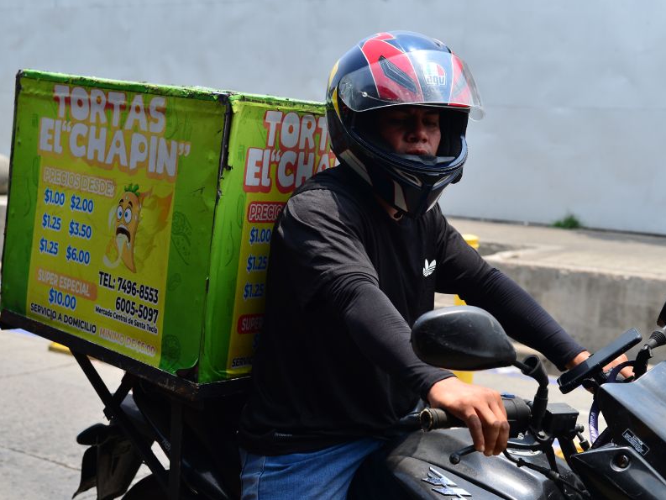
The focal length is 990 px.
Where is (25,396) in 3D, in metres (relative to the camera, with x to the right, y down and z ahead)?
(-1.99, 0.94, 6.39)

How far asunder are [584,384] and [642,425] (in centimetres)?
41

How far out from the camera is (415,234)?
2.71 m

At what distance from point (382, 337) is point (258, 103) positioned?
778 millimetres

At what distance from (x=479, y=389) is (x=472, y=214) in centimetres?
1166

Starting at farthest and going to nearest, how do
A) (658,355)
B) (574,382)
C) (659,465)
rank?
(658,355), (574,382), (659,465)

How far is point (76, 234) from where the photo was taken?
9.87 ft

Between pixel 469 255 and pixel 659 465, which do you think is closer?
pixel 659 465

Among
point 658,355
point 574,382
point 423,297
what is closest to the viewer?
point 574,382

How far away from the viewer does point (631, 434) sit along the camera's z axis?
1.92 metres

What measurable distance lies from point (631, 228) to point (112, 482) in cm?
1013

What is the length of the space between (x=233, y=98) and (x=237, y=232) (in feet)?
1.15

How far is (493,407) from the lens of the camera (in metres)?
2.00

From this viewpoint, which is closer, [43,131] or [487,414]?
[487,414]

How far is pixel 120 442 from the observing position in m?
3.18

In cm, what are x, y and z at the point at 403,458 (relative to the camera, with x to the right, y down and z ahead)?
(17, 49, 234)

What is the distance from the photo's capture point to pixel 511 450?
2.32m

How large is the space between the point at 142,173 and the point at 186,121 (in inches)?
9.1

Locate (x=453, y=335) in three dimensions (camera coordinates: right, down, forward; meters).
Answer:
(0.23, 0.16, 1.90)

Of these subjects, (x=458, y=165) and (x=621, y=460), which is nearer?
(x=621, y=460)

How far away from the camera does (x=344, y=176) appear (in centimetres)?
263

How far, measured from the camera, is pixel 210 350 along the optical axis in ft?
8.60

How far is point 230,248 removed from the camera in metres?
2.62
